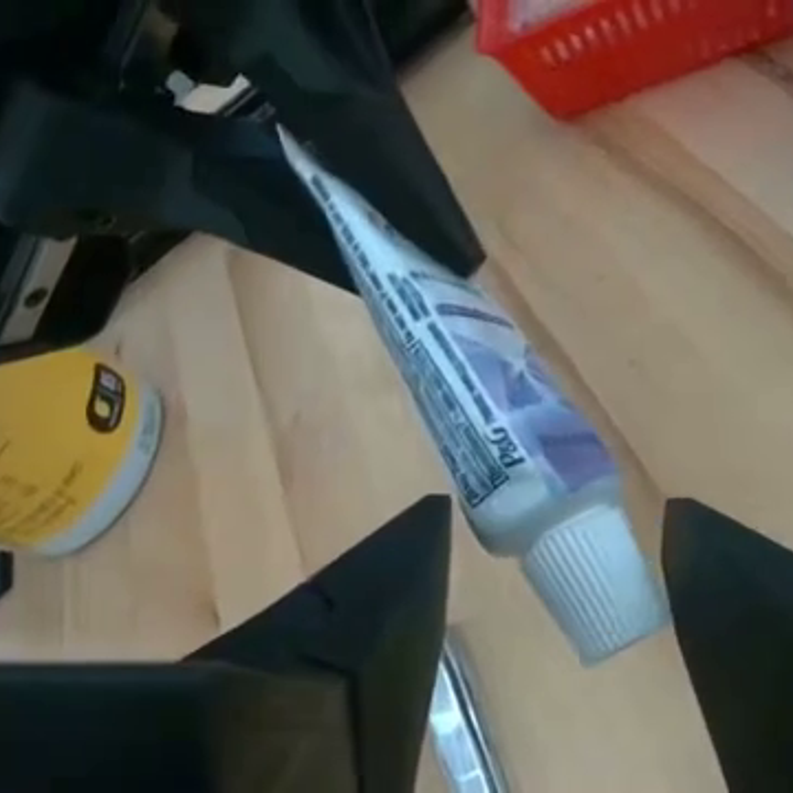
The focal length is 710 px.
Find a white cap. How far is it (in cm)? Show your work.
Pixel: (589, 573)
Edges: (563, 522), (629, 644)
Span in the image = √((629 − 563)² + (644 − 522)²) = 139 px
True span ≈ 1.9 cm
Distance = focal length × true span / span in the image = 710 × 1.9 / 139 = 9.7 cm
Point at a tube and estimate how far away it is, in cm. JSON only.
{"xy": [525, 454], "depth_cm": 10.0}
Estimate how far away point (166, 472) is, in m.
0.366
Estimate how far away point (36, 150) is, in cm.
12.5
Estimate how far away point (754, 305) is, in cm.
25.2
